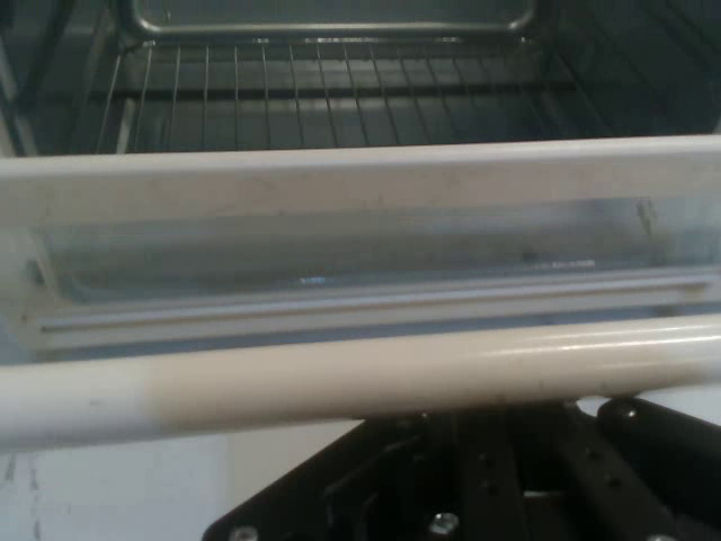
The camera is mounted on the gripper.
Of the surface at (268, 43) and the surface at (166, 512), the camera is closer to the surface at (166, 512).
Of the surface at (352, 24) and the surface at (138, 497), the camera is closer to the surface at (138, 497).
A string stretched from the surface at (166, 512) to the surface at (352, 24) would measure 0.438 metres.
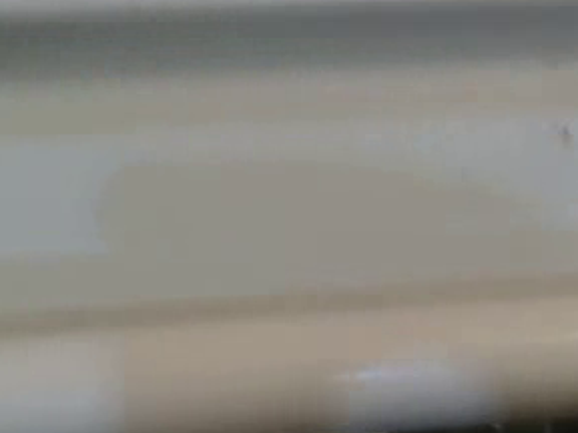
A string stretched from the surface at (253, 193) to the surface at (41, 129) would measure 0.067 metres.
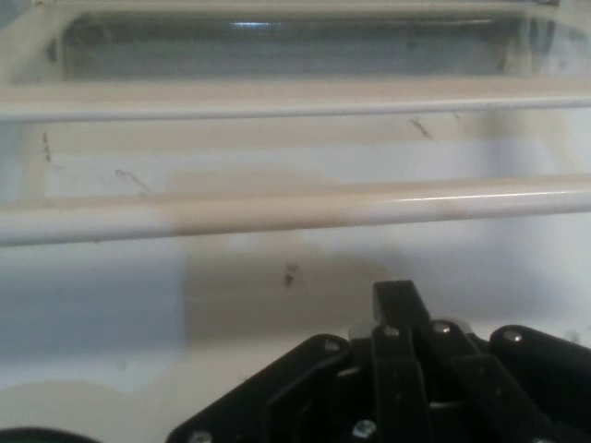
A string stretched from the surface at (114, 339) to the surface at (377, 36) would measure 0.314 metres.
